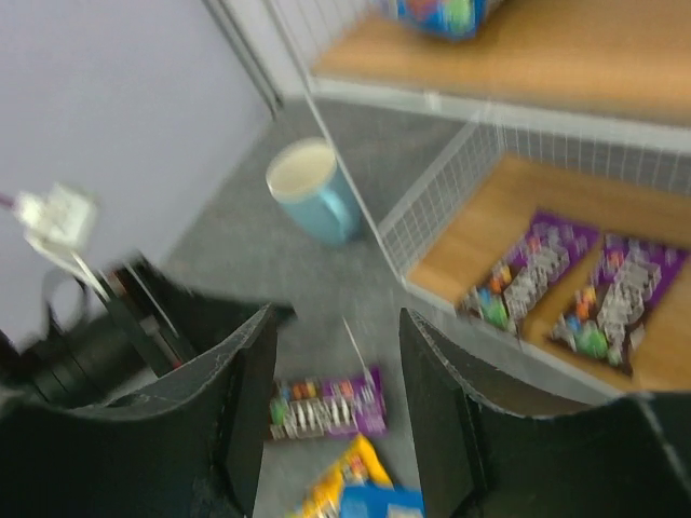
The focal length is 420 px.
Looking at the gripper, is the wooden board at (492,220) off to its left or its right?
Right.
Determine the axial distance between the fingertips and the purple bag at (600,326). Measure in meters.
~0.084 meters.
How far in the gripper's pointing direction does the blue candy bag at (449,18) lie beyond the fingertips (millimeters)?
~127 millimeters.
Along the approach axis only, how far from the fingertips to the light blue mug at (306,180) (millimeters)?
~312 millimeters.
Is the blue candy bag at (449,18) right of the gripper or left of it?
Right.
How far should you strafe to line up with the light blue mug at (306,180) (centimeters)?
Left: 4.0 centimeters.
